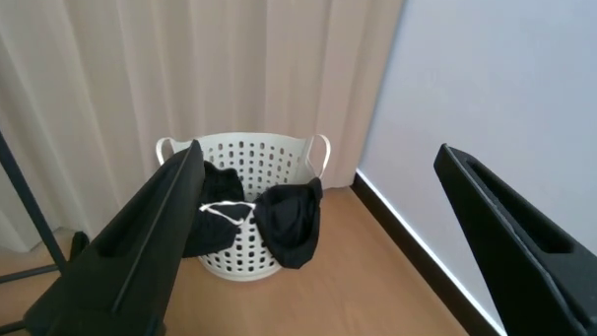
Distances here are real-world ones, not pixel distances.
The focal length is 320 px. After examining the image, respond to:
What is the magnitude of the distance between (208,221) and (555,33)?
0.798 metres

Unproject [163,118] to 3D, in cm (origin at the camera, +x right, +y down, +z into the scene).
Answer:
(-39.4, -14.3, 92.6)

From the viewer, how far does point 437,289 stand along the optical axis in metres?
1.007

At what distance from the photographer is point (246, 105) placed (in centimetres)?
100.6

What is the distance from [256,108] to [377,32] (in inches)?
17.47

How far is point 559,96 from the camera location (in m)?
0.641

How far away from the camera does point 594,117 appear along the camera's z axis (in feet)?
1.953

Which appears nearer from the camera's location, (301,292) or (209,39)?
(209,39)

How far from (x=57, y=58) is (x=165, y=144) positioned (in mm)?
311

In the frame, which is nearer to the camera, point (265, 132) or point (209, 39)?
point (209, 39)

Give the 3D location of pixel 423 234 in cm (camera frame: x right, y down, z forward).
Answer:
(40.8, 21.6, 105.3)

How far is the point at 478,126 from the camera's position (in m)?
0.811

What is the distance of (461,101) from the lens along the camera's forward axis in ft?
2.776

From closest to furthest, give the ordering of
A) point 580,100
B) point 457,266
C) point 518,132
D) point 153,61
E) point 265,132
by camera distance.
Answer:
1. point 580,100
2. point 518,132
3. point 153,61
4. point 457,266
5. point 265,132

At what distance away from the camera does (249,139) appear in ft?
3.505

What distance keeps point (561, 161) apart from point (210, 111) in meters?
0.873

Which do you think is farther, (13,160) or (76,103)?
(76,103)

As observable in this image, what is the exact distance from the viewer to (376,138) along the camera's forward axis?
1.202 meters

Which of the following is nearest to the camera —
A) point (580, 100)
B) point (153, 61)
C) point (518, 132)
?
point (580, 100)

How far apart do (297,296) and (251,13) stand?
2.643 ft

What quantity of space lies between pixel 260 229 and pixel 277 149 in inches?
14.43

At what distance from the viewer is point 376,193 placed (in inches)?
49.46

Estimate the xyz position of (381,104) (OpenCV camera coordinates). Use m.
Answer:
(0.296, -0.225, 1.146)
